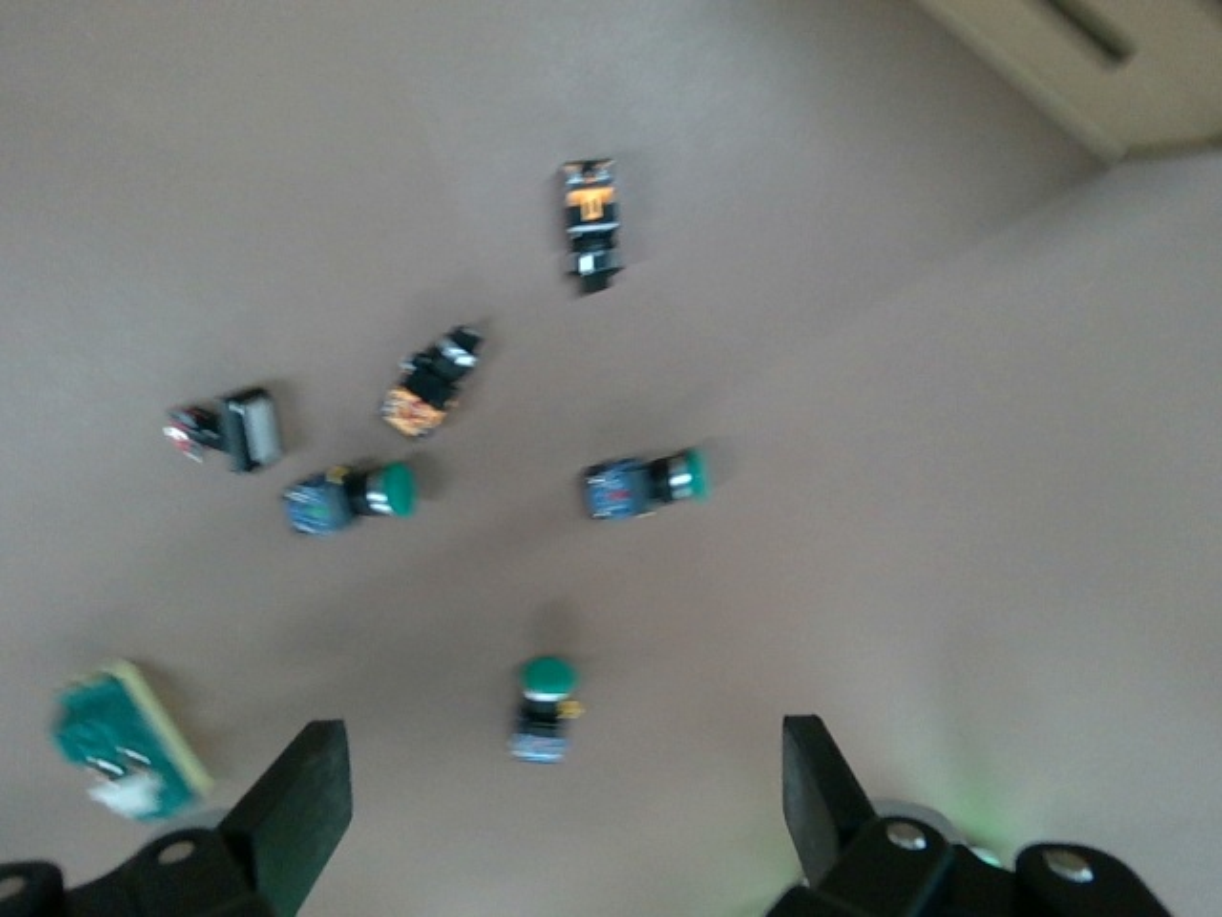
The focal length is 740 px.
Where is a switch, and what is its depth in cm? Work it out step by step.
Pixel: (125, 744)
Edge pixels: (78, 680), (171, 816)
Size in pixels = √((171 - 78)² + (816 - 680)²) = 165 px
Physical size ≈ 12.2 cm
Depth = focal length × physical size / size in pixels = 740 × 12.2 / 165 = 54.7 cm
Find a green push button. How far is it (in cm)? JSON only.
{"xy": [543, 702], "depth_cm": 54.6}
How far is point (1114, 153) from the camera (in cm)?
46.7
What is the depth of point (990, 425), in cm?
52.5
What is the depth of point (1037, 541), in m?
0.558
